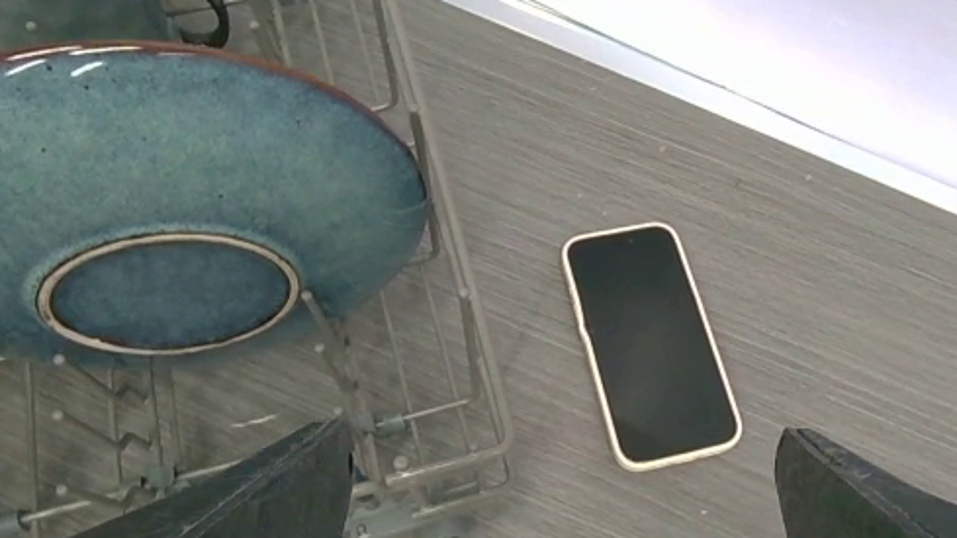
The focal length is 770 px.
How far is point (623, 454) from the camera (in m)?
0.43
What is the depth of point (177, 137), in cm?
23.7
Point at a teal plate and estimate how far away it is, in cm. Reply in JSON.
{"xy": [151, 196], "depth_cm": 24.8}
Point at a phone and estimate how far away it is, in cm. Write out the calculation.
Pixel: (670, 405)
Edge pixels: (620, 230), (683, 462)
Size in the image = √((683 - 620)² + (462 - 230)²) = 240 px
Physical size ≈ 15.1 cm
Distance from the camera = focal length × physical size / size in the image = 770 × 15.1 / 240 = 48.4 cm
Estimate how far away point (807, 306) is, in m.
0.48
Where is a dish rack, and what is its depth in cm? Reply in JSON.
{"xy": [73, 445], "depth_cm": 41.0}
